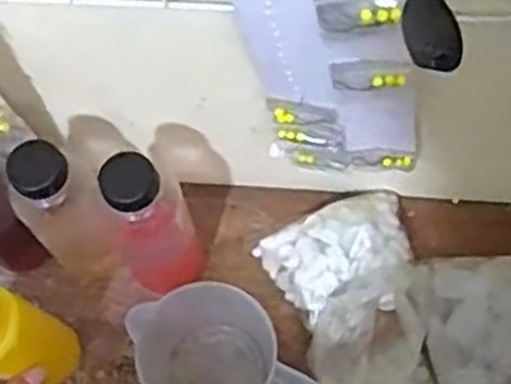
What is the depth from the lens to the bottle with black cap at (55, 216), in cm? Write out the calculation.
Edge pixels: (12, 149), (112, 270)
Actual size parallel to the image plane ~ 12.4 cm
Size in pixels = sqrt((112 - 12)**2 + (270 - 149)**2) = 157 px
Focal length ~ 800 px
Depth = focal length * actual size / size in pixels = 800 * 12.4 / 157 = 63.2 cm
